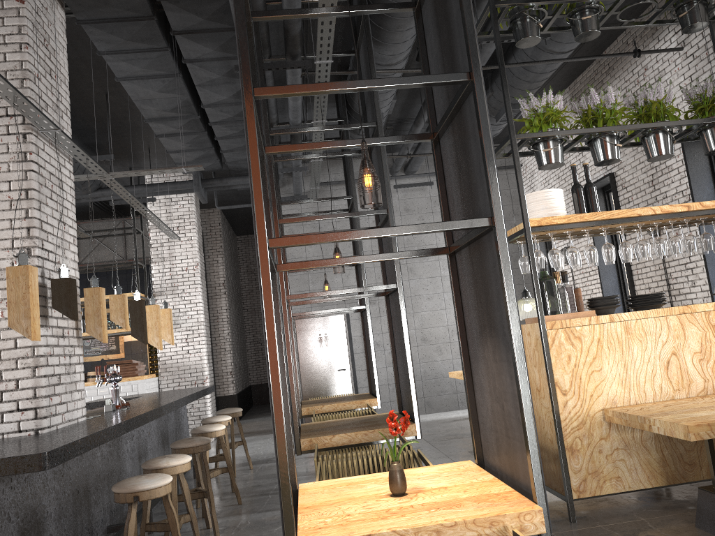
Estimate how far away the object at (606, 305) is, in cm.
497.5
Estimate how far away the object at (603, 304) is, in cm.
497.6
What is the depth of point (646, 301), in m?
4.968
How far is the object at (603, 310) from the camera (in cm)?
497.1
